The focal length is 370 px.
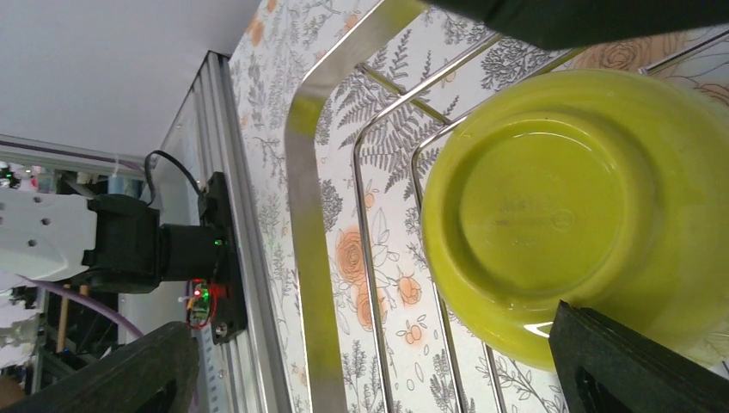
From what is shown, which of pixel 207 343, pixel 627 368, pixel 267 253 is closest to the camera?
pixel 627 368

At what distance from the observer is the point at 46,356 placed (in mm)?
2309

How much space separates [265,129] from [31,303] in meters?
3.414

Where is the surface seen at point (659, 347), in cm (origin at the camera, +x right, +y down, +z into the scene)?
(5.4, 2.5, 6.7)

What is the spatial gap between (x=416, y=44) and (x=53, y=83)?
55.2 centimetres

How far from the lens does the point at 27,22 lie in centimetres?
44.6

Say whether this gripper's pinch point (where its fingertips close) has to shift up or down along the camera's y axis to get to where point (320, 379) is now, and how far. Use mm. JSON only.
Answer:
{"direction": "down", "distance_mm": 20}

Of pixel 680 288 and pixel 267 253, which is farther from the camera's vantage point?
pixel 267 253

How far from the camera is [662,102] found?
0.312 feet

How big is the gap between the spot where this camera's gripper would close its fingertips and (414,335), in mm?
143

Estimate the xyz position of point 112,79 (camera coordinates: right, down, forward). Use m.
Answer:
(-0.377, -0.193, 0.542)

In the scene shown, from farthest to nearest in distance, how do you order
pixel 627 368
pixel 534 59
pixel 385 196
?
1. pixel 385 196
2. pixel 534 59
3. pixel 627 368

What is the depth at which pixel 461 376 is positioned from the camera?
202mm

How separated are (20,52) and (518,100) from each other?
0.630 m

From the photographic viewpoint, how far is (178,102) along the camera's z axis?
2.015 feet

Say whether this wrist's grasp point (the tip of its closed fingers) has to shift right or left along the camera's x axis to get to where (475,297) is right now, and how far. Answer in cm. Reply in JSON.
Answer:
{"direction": "right", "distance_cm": 3.3}

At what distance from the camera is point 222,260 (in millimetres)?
410

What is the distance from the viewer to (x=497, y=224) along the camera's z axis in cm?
12.0

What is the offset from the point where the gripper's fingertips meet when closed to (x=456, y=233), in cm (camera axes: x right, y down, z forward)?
(3.0, -2.6, 3.5)

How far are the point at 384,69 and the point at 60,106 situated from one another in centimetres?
55.6

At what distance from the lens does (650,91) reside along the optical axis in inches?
3.85

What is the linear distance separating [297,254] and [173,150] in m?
0.595

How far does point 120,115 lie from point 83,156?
0.117m

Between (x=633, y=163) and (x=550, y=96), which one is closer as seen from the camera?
(x=633, y=163)

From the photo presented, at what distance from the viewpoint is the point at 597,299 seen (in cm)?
9.3

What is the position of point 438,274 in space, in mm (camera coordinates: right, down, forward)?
(26, 23, 132)
